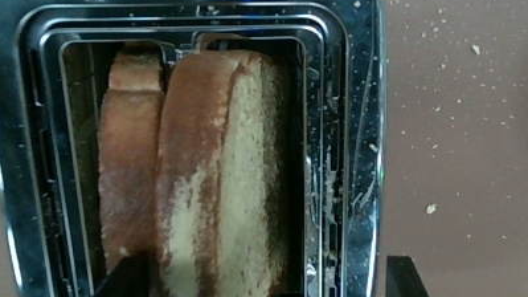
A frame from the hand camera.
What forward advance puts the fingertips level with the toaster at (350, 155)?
4 cm
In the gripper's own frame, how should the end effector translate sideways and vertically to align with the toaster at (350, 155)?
Right: 3 cm, up: 3 cm
